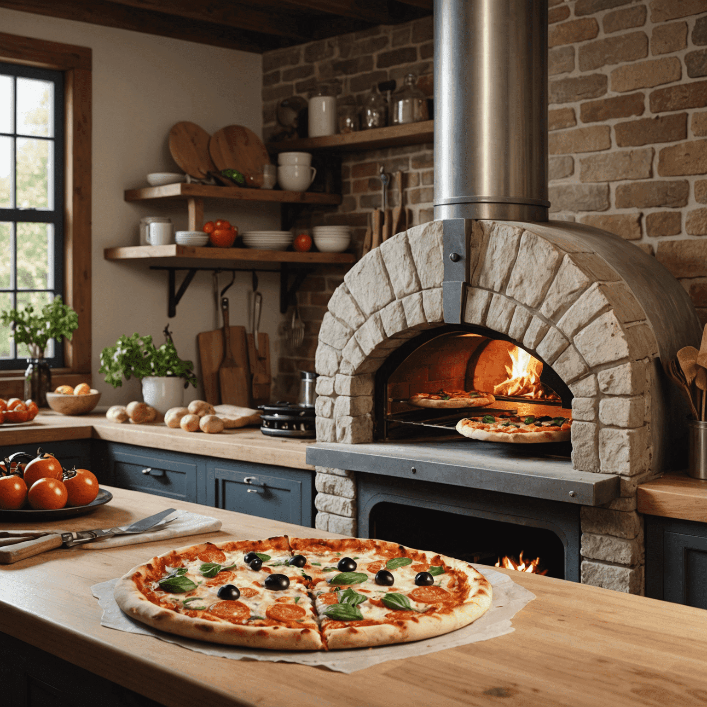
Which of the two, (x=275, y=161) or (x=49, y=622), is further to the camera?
(x=275, y=161)

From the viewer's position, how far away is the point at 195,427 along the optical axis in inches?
153

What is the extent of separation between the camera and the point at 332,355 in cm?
339

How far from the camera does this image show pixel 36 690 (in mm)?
1578

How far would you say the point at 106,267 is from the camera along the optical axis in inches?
184

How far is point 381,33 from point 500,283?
2.29m

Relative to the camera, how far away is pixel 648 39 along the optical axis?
135 inches

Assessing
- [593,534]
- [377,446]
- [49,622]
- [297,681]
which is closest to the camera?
[297,681]

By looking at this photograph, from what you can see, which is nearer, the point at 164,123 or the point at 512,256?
the point at 512,256

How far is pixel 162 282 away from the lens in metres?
4.88

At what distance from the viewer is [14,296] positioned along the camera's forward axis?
14.8 ft

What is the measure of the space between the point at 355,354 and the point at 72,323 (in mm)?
1688

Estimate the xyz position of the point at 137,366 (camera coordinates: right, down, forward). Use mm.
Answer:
(-1039, 63, 4289)

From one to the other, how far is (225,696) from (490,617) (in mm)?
490

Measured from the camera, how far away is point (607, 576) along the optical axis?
262cm

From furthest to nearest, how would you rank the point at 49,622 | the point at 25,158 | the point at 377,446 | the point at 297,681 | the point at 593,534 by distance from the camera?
the point at 25,158, the point at 377,446, the point at 593,534, the point at 49,622, the point at 297,681

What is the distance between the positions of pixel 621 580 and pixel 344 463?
40.6 inches

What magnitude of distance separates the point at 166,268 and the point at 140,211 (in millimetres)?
330

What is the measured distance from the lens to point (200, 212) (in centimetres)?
451

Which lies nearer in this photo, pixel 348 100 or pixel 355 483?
pixel 355 483

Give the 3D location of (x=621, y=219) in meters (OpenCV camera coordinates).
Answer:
(1.06, -0.53, 3.51)

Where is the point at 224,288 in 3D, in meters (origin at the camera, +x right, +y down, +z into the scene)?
(-0.74, -0.37, 5.08)

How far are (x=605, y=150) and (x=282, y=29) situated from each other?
212 cm
